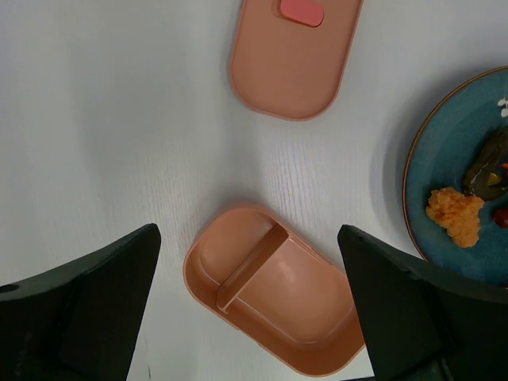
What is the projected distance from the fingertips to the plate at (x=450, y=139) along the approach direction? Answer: 149 millimeters
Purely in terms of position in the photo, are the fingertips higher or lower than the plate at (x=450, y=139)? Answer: lower
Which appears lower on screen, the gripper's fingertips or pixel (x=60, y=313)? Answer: pixel (x=60, y=313)
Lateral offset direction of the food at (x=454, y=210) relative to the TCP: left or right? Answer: right
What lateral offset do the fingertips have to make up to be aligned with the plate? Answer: 188 millimeters right
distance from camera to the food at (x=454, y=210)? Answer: 275 millimeters
